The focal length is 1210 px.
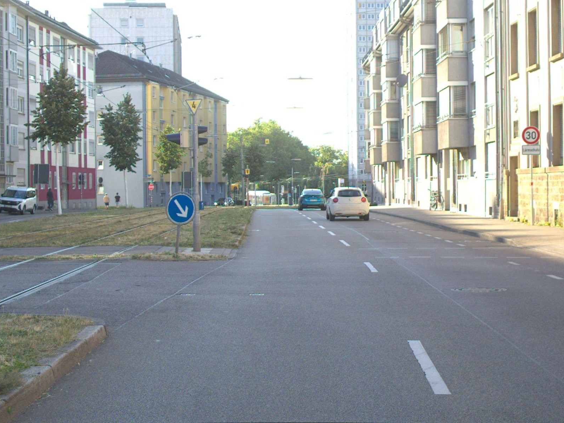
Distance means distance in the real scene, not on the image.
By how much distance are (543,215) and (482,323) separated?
28.4 metres

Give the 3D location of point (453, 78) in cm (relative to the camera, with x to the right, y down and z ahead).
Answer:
(780, -602, 5489)

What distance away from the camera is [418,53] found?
76540 mm

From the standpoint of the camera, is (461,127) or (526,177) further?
(461,127)

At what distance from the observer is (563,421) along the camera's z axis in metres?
7.89

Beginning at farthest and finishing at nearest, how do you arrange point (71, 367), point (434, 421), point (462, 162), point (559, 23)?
point (462, 162)
point (559, 23)
point (71, 367)
point (434, 421)

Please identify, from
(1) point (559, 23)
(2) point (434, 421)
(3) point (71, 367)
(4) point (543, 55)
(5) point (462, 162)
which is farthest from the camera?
(5) point (462, 162)

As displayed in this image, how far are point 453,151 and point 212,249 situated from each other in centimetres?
3518

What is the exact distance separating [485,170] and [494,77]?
5.05 metres

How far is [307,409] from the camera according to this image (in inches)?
325

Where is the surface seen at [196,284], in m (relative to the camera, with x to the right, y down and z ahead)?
(-1.29, 1.09, 18.18)

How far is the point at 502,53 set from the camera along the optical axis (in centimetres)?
4777

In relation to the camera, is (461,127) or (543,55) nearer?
(543,55)

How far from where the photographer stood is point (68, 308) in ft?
47.3

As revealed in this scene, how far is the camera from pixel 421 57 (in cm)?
7588

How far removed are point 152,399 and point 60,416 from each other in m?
0.87

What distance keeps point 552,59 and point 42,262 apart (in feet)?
71.7

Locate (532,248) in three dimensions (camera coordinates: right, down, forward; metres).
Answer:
(6.06, 0.89, 29.20)

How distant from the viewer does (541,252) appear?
2760 centimetres

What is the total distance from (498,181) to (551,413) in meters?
41.4

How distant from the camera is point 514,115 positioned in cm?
4541

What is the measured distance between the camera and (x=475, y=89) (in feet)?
175

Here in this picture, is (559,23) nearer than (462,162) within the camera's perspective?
Yes
